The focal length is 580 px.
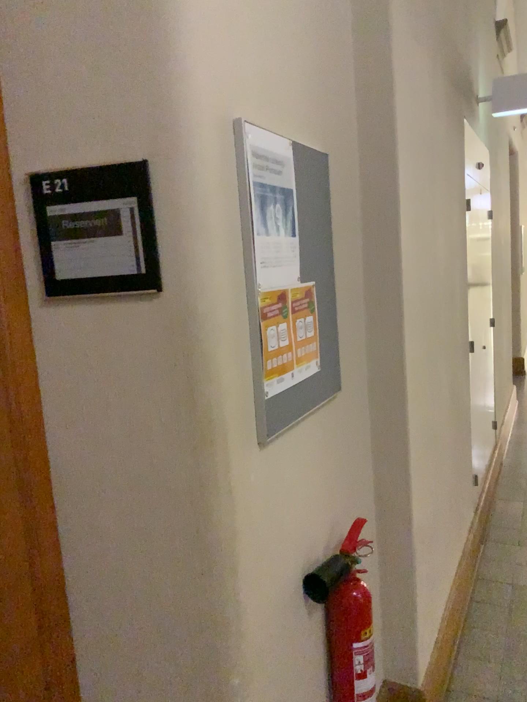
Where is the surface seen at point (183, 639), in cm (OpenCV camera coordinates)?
(-14, 54, 106)

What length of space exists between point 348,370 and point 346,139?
2.10ft

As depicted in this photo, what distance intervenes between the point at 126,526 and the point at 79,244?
505mm

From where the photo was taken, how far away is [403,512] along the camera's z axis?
182cm

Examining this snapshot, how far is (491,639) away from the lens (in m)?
2.35

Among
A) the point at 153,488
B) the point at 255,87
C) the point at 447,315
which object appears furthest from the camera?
the point at 447,315

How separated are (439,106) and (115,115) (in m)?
1.82

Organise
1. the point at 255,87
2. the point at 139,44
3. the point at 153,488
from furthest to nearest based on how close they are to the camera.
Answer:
1. the point at 255,87
2. the point at 153,488
3. the point at 139,44

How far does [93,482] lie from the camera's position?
41.1 inches

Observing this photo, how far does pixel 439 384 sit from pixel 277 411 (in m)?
1.18

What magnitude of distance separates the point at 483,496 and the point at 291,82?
113 inches

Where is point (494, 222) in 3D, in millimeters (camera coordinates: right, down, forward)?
(1420, -743, 3564)

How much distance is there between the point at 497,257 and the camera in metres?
3.49

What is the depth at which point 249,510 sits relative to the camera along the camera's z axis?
3.58ft

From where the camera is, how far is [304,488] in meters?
1.33

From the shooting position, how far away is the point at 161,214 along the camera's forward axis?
0.94 m

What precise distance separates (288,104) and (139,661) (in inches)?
45.8

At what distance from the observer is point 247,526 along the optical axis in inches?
42.6

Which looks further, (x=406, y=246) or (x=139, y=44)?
(x=406, y=246)

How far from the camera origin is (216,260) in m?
0.99

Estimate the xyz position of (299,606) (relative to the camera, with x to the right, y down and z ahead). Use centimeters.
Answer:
(8, 60, 133)

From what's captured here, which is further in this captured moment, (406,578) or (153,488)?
(406,578)

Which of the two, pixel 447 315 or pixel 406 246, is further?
pixel 447 315
